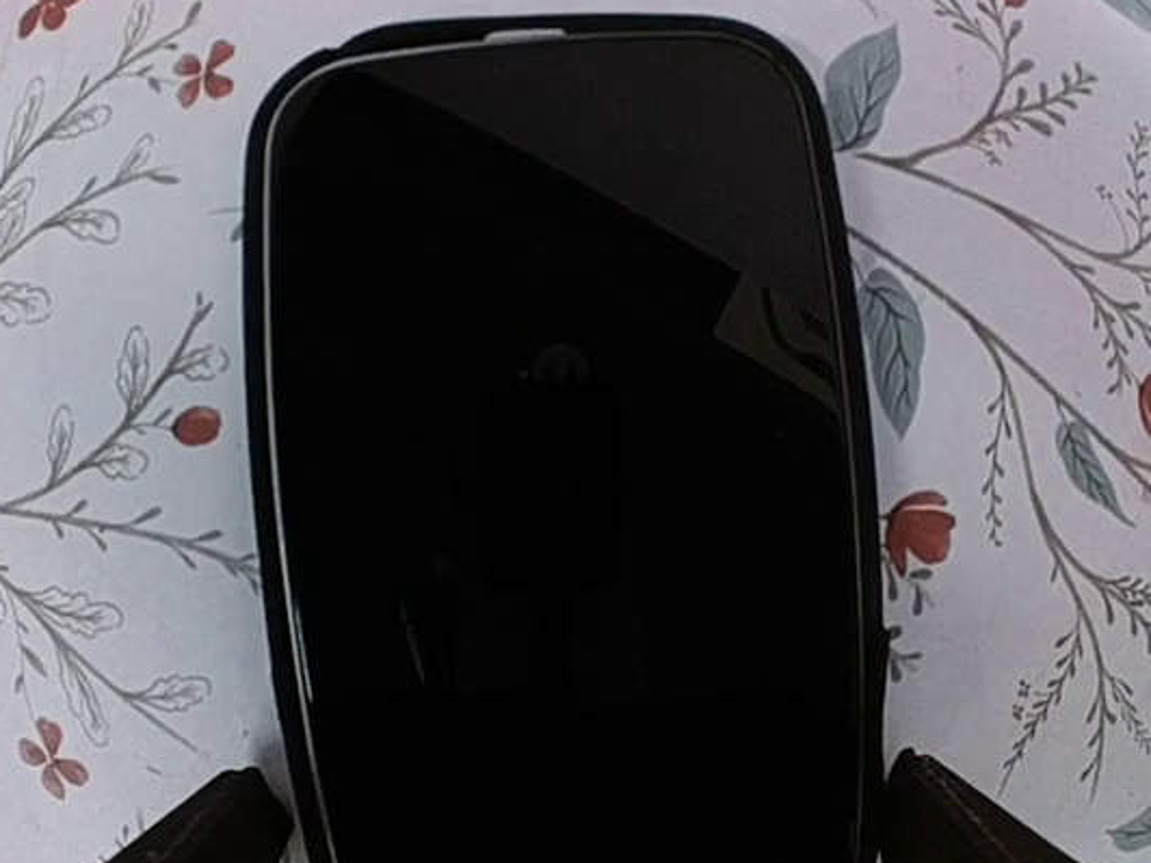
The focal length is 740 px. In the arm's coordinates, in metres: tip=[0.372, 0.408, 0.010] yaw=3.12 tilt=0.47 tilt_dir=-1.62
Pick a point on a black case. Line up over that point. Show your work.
Black case: at (459, 31)
Where the gripper would land: (576, 818)
Gap right in the picture ≈ -0.013 m
Gap up in the picture ≈ 0.107 m
Picture right, in the arm's axes = (cos(yaw), sin(yaw)) = (cos(3.12), sin(3.12)) = (-1.000, 0.022)
Picture up, in the arm's axes = (-sin(yaw), cos(yaw)) = (-0.022, -1.000)
Move = gap right * picture right + gap up * picture up = -0.013 * (-1.000, 0.022) + 0.107 * (-0.022, -1.000) = (0.011, -0.107) m
Goal = tip + move = (0.372, 0.408) + (0.011, -0.107) = (0.383, 0.301) m
Distance to move = sqrt(0.011^2 + (-0.107)^2) = 0.108 m
Lined up before the move (within 0.02 m)? 0.108 >= 0.02, so no
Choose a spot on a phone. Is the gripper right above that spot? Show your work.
Phone: at (559, 437)
Where the gripper would land: (576, 818)
Gap right in the picture ≈ -0.001 m
Gap up in the picture ≈ 0.052 m
Picture right, in the arm's axes = (cos(yaw), sin(yaw)) = (cos(3.12), sin(3.12)) = (-1.000, 0.022)
Picture up, in the arm's axes = (-sin(yaw), cos(yaw)) = (-0.022, -1.000)
Move = gap right * picture right + gap up * picture up = -0.001 * (-1.000, 0.022) + 0.052 * (-0.022, -1.000) = (0.000, -0.052) m
Goal = tip + move = (0.372, 0.408) + (0.000, -0.052) = (0.372, 0.356) m
Distance to move = sqrt(0.000^2 + (-0.052)^2) = 0.052 m
Lined up (within 0.02 m)? 0.052 >= 0.02, so no
